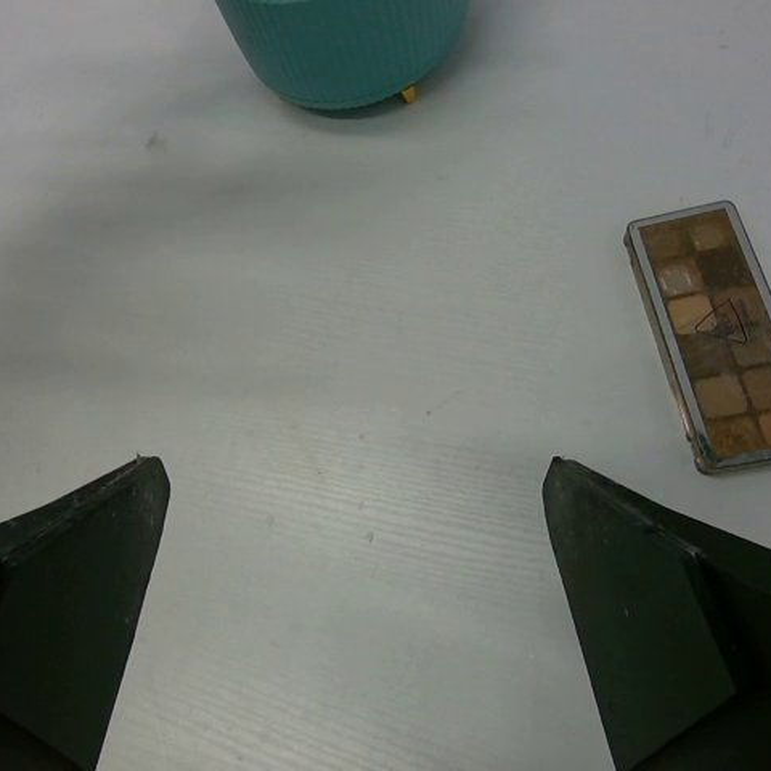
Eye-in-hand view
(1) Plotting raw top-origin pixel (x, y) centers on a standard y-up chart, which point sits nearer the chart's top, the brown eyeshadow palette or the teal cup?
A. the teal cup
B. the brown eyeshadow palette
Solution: B
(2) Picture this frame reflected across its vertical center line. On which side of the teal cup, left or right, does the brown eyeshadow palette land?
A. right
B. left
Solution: B
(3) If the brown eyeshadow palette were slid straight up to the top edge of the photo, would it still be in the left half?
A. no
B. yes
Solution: A
